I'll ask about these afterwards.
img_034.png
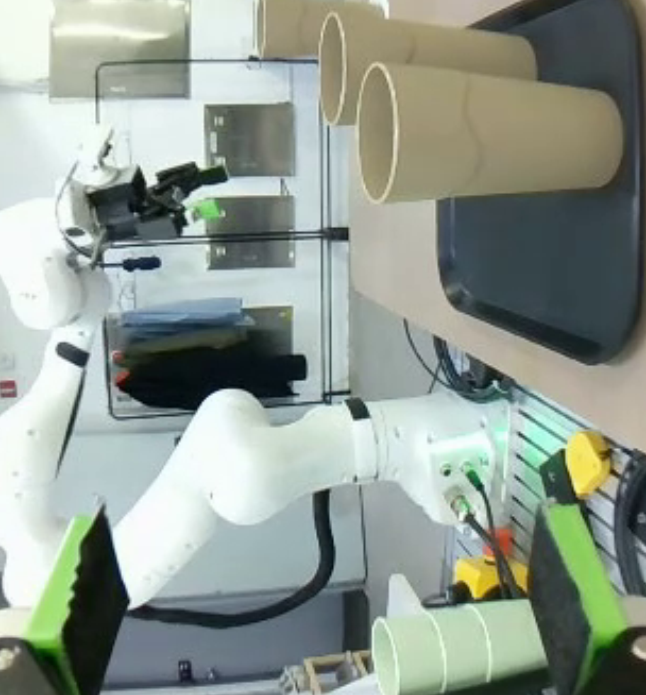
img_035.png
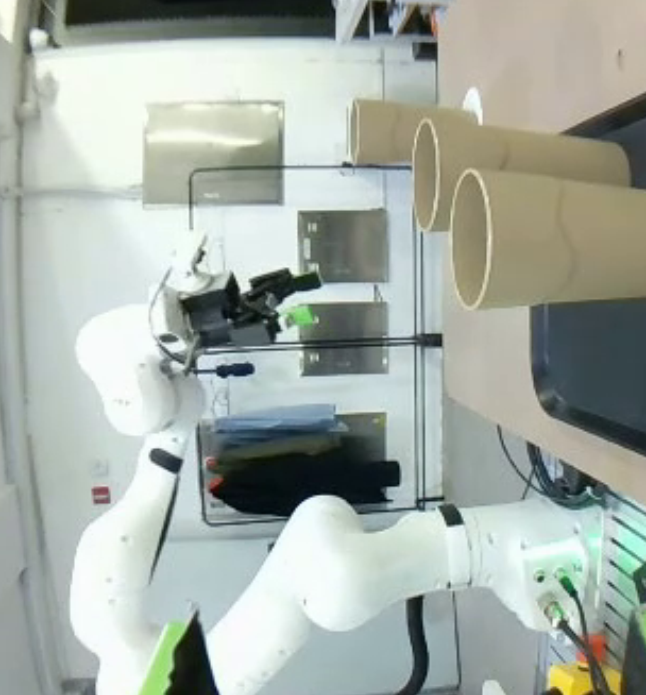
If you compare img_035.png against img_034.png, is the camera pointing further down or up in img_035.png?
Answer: Up
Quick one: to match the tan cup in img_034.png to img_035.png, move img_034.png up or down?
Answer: Down
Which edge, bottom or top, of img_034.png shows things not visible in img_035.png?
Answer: Bottom
